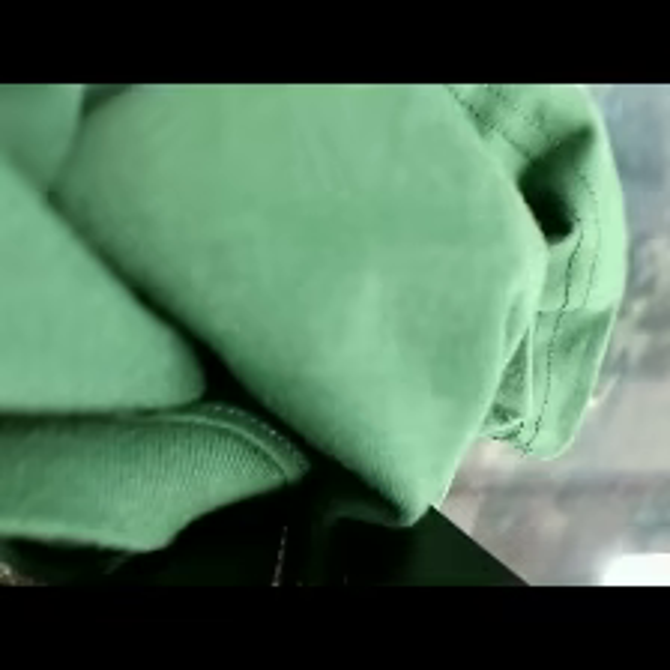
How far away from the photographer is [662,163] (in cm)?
20.4

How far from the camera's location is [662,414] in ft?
0.83

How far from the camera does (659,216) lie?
0.21 metres

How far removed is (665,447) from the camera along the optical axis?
262 mm
